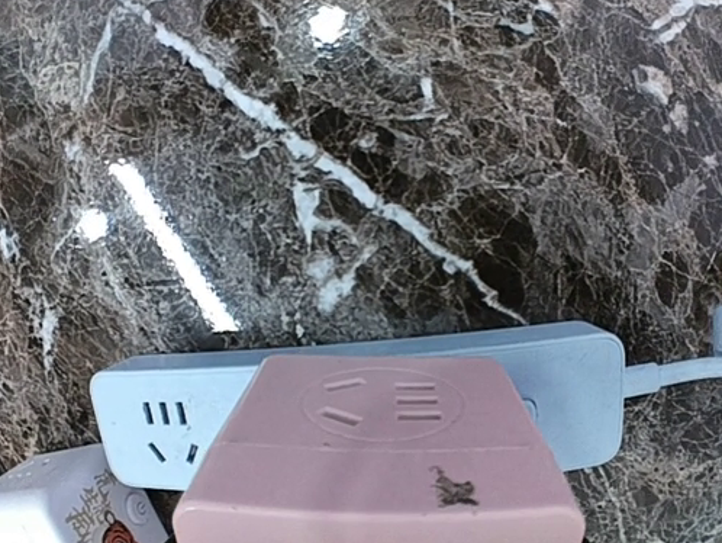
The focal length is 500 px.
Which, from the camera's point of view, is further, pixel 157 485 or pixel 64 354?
pixel 64 354

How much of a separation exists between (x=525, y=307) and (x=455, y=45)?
0.091 metres

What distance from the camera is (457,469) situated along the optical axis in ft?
0.224

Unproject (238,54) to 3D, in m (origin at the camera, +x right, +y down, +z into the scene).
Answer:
(-0.043, -0.076, 0.160)

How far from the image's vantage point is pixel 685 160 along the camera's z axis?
0.485 feet

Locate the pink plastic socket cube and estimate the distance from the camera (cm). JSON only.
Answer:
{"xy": [379, 481], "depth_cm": 6.6}

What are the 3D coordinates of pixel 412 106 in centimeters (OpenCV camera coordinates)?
(1.7, -5.4, 15.6)

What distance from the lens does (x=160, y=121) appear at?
16.5 centimetres

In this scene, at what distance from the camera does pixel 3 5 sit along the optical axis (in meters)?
0.167

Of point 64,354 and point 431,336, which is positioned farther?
point 64,354

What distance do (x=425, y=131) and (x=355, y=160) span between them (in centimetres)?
2.5

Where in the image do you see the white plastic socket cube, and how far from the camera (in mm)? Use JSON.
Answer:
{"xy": [35, 527], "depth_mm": 127}

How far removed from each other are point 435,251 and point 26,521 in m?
0.168

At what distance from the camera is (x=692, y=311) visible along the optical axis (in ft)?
0.503

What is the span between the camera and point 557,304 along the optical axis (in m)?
0.158

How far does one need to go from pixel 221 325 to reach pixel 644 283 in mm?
150

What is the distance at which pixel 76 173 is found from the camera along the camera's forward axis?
0.560 feet

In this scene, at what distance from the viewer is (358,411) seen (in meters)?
0.087
